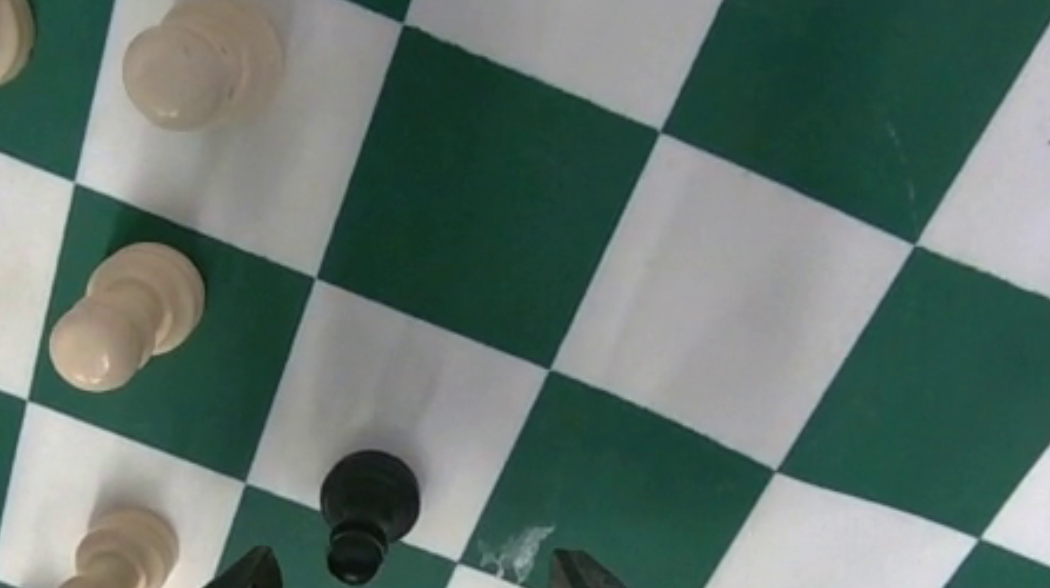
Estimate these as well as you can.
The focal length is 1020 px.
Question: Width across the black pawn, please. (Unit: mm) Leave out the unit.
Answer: 13

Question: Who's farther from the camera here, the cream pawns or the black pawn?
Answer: black pawn

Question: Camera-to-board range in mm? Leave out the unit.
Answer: 144

